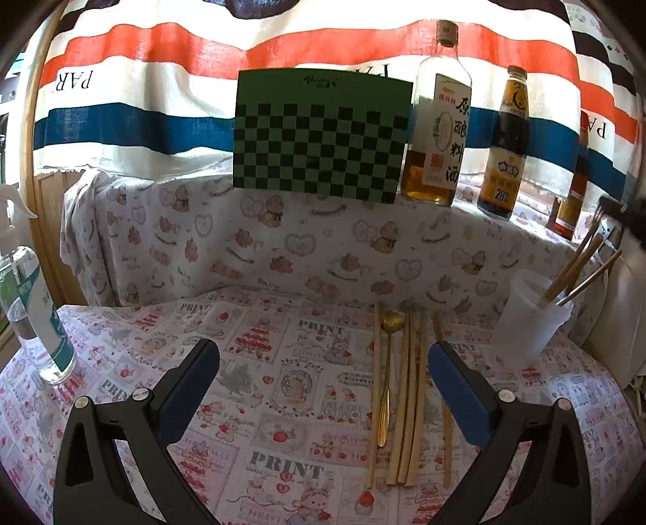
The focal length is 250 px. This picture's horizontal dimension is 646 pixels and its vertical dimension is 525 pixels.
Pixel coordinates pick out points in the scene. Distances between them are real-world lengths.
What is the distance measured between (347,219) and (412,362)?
173 millimetres

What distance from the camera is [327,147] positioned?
0.220 metres

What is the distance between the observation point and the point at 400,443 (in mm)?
157

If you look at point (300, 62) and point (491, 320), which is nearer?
point (300, 62)

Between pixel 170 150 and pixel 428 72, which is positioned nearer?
pixel 428 72

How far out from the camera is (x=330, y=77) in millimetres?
182

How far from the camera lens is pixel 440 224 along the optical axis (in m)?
0.266

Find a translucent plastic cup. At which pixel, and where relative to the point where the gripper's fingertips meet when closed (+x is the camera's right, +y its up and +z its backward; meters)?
(529,319), offset (0.234, -0.021, -0.071)

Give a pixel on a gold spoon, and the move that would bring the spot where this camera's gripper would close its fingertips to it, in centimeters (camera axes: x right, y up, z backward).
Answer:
(389,364), offset (7.1, -6.4, -11.0)

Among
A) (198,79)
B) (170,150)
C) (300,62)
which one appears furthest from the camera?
(170,150)

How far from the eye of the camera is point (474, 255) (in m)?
0.278

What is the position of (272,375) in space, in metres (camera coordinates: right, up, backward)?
(-0.046, -0.099, -0.215)

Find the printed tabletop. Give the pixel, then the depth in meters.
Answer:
(283, 384), 0.207 meters

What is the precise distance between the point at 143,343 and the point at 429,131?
408 mm

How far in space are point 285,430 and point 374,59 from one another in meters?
0.444

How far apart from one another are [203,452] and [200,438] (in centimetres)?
1.2

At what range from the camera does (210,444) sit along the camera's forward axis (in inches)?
5.57

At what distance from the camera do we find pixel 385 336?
0.918 ft

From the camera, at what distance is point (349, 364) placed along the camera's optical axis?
0.779 feet

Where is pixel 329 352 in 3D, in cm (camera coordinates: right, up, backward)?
(0.9, -8.6, -25.0)
